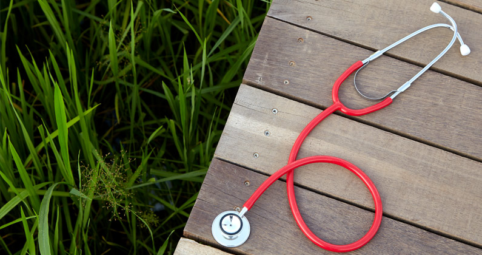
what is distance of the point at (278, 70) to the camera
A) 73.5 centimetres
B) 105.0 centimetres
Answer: B
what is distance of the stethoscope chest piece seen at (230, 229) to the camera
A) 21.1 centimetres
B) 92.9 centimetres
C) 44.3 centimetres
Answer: B
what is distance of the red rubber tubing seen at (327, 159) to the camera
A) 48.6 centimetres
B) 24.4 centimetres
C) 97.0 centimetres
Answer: C
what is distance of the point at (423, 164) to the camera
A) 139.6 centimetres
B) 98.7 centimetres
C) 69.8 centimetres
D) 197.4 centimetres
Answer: B
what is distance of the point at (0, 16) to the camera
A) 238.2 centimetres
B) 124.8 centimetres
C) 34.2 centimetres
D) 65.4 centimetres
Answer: B
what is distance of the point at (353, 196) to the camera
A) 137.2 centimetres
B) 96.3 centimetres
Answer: B
